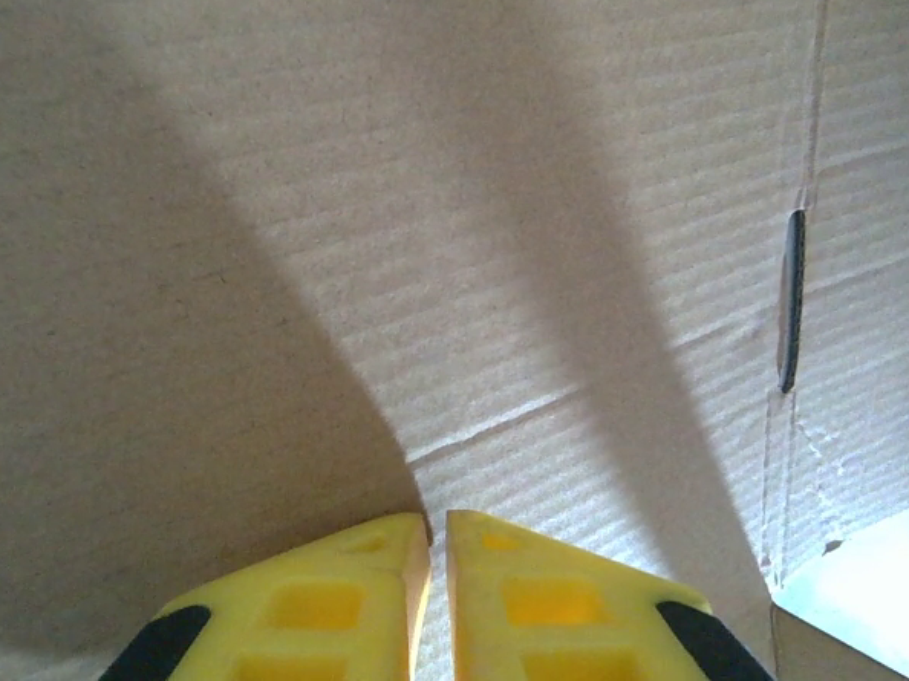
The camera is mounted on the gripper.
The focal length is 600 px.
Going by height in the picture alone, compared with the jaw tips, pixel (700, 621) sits lower.
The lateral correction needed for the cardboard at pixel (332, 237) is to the left.
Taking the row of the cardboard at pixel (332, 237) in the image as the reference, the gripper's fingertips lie below it.
